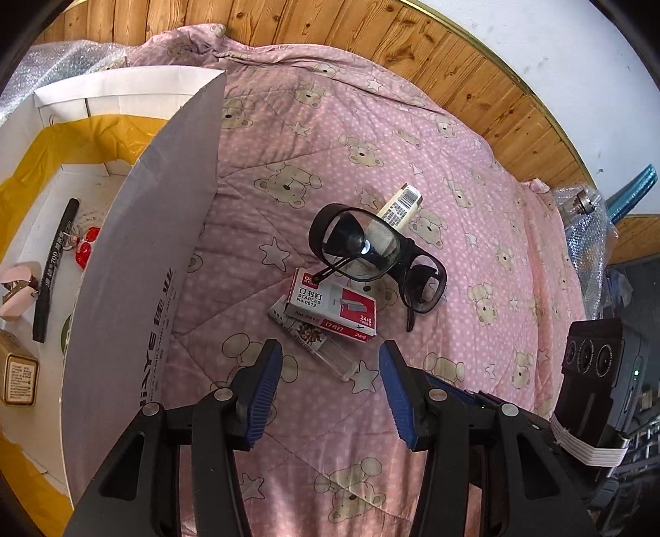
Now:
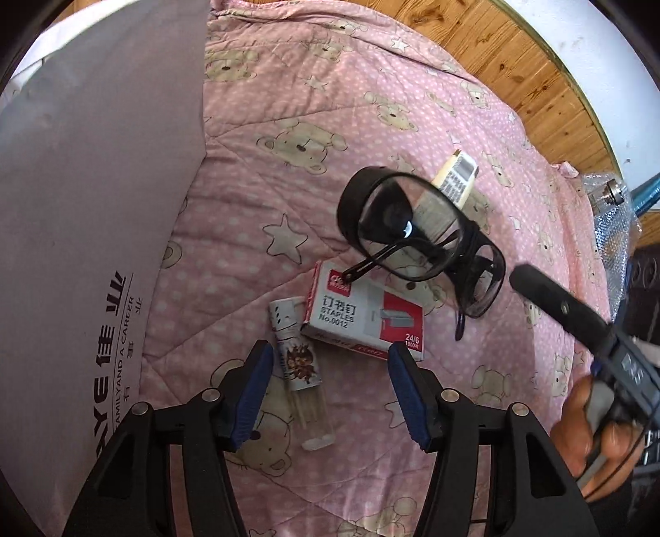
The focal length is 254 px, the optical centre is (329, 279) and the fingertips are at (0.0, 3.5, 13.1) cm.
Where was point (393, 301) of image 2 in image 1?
[350, 295]
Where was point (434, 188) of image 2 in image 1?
[376, 217]
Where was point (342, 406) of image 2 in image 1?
[315, 371]
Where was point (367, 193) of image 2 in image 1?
[328, 221]
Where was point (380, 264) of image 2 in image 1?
[338, 269]
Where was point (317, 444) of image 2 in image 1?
[295, 400]
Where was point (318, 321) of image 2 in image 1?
[295, 302]
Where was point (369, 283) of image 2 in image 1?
[333, 283]
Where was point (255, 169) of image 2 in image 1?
[254, 204]
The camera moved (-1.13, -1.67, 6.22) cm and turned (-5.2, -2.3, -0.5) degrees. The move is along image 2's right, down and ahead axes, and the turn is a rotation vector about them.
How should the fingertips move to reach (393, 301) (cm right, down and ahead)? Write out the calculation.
Match in image 1: (350, 295)
Lens distortion: small
Corrected for the turn = (350, 295) rotated by (5.2, 2.3, 0.5) degrees = (360, 272)
Parallax in x = 360 - 393 = -33 px
Pixels from centre = 360 - 329 = 31 px
Depth = (focal length * move right - pixels from centre * move ahead) / parallax = (254 * (-1.13) - 31 * 6.22) / (-33) = (-287.02 - 192.82) / (-33) = -479.84 / (-33) = 14.5 cm
Right of the camera = (x - centre x) * depth / focal length = (393 - 329) * 14.5 / 254 = 3.7 cm
Down from the camera = (y - centre y) * depth / focal length = (301 - 279) * 14.5 / 254 = 1.3 cm
Offset = (right, down, depth) - fingertips = (3.7, 1.3, 14.5) - (0.0, 3.5, 13.1) = (3.7, -2.2, 1.4) cm
Between the fingers? no
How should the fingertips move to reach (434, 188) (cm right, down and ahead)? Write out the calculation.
Match in image 1: (376, 217)
Lens distortion: too large to triangulate
Depth ~ 11.8 cm
Right of the camera ~ 5.4 cm
Down from the camera ~ -4.7 cm
Offset = (right, down, depth) - fingertips = (5.4, -4.7, 11.8) - (0.0, 3.5, 13.1) = (5.4, -8.2, -1.3) cm
Between the fingers? no
